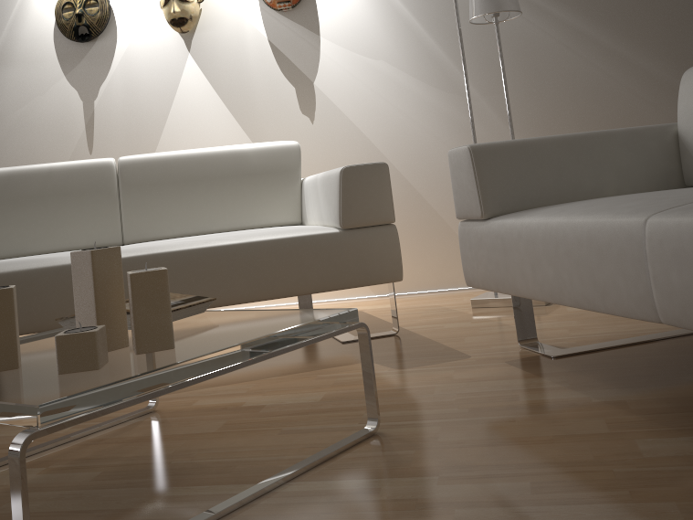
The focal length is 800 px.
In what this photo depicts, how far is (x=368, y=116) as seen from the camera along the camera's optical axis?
3768mm

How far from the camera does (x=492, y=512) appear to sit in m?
1.24

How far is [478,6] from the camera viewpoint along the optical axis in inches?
118

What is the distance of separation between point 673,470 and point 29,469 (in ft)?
3.99

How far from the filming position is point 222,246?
250 centimetres

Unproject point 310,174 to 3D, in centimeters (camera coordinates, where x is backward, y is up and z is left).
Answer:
(-385, 41, 17)

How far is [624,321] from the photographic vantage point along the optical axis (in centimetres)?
257

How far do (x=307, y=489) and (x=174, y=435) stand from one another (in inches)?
20.7

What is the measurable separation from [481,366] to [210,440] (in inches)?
29.8

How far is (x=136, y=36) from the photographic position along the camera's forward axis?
395 cm

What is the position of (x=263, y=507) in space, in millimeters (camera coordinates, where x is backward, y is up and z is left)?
(-1361, -387, 134)

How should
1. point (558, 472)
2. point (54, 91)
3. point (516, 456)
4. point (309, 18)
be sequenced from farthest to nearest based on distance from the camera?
point (54, 91)
point (309, 18)
point (516, 456)
point (558, 472)

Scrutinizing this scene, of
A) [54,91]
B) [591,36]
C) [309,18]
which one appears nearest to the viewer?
[591,36]

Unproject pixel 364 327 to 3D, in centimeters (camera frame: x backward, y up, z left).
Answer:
(-168, -13, -4)

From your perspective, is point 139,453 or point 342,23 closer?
point 139,453

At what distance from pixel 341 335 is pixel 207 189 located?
2.53 feet

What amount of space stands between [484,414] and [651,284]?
0.47 metres

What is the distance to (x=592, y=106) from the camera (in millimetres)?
3575

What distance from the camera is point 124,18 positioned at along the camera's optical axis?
3.95m

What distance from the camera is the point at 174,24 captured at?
12.5ft

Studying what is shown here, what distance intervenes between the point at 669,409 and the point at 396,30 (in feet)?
8.22

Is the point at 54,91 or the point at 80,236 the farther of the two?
the point at 54,91
